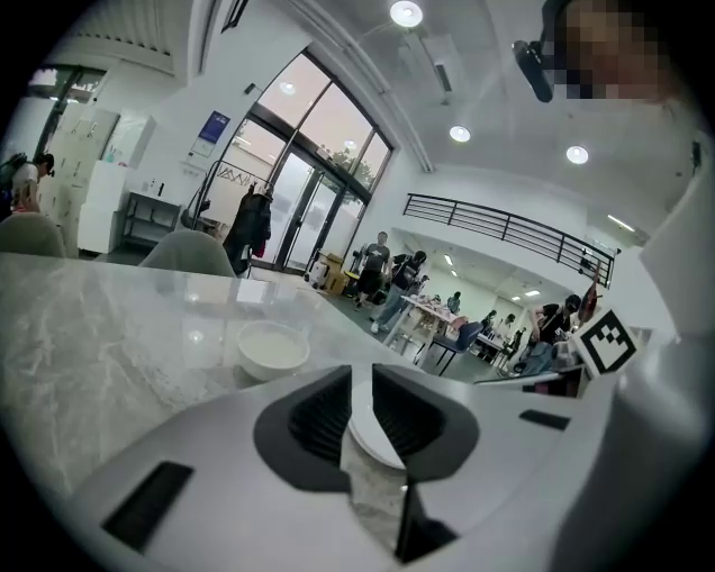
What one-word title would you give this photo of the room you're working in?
Workspace
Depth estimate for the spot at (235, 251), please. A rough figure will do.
1.4 metres
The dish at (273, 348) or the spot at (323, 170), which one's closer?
The dish at (273, 348)
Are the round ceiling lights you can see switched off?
No, they're lit.
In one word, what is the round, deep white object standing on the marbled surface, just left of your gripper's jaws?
Bowl
